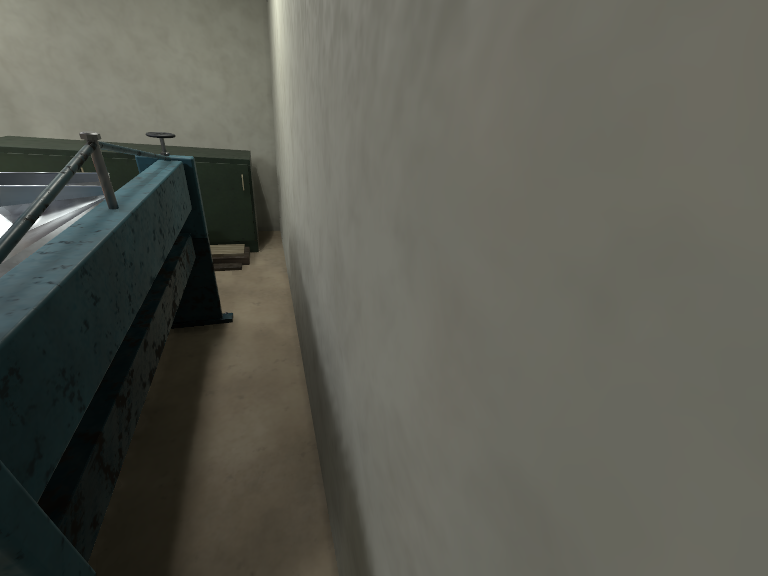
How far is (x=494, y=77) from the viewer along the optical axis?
0.25 meters

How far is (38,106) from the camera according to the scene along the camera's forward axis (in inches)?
127.55

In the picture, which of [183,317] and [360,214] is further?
[183,317]

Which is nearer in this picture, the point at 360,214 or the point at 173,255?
the point at 360,214

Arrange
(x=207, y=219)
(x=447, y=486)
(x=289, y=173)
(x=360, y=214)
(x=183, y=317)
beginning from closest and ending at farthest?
(x=447, y=486), (x=360, y=214), (x=289, y=173), (x=183, y=317), (x=207, y=219)

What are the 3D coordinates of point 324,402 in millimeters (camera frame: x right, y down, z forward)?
(-261, 501, 1390)

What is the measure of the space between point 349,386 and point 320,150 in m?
0.72

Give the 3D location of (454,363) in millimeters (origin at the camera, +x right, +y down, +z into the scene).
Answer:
(75, 81, 339)

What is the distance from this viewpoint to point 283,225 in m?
3.65

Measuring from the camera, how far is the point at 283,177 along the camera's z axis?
294.7 cm

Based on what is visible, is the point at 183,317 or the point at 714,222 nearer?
the point at 714,222

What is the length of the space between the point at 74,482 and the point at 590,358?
4.071 ft

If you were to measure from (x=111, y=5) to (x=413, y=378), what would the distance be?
15.392ft

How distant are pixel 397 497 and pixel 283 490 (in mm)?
1401

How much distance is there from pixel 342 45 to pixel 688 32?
0.69 m

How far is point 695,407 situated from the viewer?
14.5 centimetres

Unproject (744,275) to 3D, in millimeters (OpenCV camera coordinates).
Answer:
(143, -5, 126)

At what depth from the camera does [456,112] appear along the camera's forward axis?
0.30m

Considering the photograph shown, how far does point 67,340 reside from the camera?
0.78 meters

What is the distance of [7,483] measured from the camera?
50.9 centimetres

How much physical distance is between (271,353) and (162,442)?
866 mm

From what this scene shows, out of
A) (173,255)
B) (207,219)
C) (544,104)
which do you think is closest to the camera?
(544,104)

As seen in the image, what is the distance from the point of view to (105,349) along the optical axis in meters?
0.95
